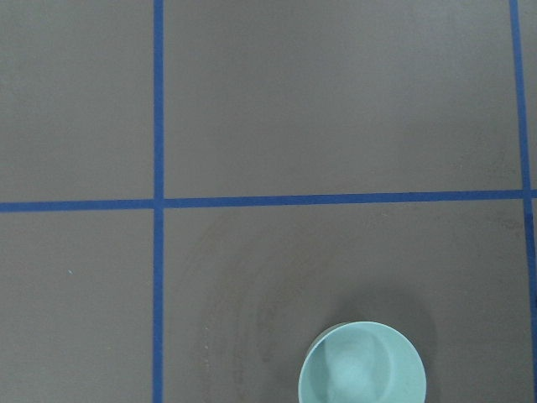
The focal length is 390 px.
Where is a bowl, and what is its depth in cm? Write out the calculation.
Location: (362, 365)
Edges: (304, 362), (422, 362)
Size in the image = 422 − 304 = 118 px
Actual size ≈ 11.6 cm
Depth = focal length × actual size / size in the image = 390 × 11.6 / 118 = 38.3 cm
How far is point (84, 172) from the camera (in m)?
0.400
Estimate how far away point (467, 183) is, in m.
0.429
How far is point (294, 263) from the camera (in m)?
0.409
